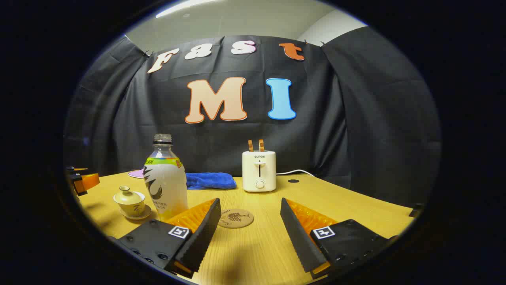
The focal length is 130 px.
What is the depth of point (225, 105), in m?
0.698
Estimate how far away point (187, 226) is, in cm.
7.5
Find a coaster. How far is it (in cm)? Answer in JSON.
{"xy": [235, 218], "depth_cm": 26.5}
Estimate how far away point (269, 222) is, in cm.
24.8
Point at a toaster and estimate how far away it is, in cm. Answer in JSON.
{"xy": [259, 171], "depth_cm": 45.6}
